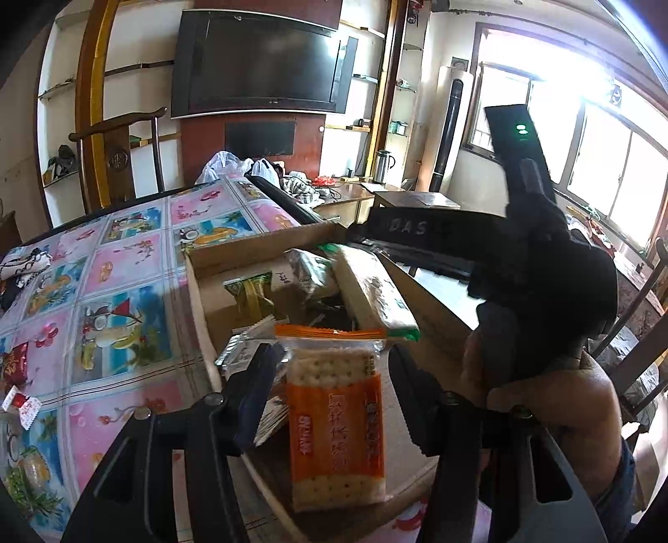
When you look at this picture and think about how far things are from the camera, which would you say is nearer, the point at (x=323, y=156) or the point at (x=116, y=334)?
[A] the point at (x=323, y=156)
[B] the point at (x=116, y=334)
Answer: B
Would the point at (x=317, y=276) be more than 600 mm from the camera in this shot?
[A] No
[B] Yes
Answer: A
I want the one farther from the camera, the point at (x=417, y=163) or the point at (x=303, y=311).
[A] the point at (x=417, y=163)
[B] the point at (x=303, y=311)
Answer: A
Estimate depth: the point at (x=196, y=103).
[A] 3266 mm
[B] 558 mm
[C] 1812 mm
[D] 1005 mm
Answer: D
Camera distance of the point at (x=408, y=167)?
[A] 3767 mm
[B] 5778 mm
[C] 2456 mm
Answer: C
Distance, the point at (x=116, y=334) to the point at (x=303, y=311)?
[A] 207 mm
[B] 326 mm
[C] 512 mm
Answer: A
